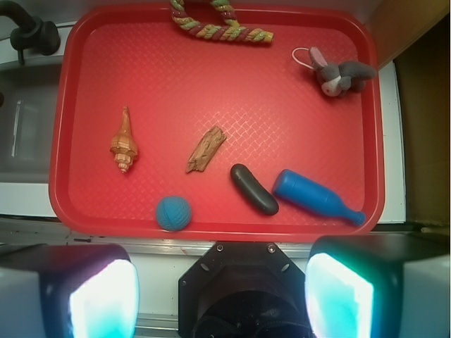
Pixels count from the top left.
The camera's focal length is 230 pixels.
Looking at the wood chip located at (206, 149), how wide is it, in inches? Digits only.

1.0

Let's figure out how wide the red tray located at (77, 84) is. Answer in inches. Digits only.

10.5

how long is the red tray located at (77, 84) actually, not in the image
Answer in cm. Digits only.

43.2

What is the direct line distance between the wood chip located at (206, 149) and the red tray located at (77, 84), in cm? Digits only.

20.7

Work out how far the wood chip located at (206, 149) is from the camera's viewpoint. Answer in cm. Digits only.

29.7

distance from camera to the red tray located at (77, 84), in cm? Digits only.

31.7

